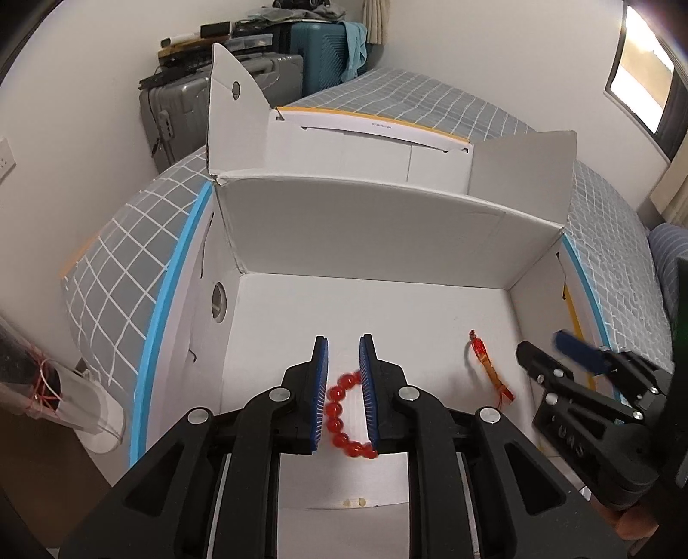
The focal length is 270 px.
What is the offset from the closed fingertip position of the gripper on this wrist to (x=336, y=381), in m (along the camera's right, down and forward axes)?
(-0.004, 0.050, 0.087)

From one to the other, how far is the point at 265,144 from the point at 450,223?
0.293m

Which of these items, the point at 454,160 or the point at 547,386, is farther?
the point at 454,160

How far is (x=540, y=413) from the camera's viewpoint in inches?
3.60

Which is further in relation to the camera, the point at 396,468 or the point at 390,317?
the point at 390,317

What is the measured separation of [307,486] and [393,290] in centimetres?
20.5

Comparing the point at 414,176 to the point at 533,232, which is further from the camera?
the point at 414,176

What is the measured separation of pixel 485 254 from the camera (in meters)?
0.241

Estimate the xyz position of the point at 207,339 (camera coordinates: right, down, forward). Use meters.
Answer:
(-0.100, 0.042, 0.176)

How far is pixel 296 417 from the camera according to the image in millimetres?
65

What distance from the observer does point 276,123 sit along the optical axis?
13.44 inches

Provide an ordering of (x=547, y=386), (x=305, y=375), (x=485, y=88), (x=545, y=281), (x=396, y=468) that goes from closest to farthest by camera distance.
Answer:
(x=305, y=375) → (x=547, y=386) → (x=396, y=468) → (x=545, y=281) → (x=485, y=88)

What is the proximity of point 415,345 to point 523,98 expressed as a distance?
3.800 feet

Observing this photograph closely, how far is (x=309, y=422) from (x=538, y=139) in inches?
14.89

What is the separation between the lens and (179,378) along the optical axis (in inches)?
4.92

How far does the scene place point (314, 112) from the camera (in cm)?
34.2

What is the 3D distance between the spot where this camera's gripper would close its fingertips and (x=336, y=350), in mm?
105

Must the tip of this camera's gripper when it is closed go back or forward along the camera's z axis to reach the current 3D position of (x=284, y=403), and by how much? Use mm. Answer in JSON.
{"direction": "back", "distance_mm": 64}

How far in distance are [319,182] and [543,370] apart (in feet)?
0.638

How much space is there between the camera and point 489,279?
27.7cm

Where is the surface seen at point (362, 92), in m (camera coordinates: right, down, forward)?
(0.069, -0.627, 0.708)

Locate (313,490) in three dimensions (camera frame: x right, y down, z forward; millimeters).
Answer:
(-23, 167, 164)

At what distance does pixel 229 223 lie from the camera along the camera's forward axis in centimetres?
19.9

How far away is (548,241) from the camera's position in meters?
0.215

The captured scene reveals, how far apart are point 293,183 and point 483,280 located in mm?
235

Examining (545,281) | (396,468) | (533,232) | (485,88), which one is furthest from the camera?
(485,88)

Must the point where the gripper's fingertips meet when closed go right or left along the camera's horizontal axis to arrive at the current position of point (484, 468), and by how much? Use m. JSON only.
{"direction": "right", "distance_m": 0.036}
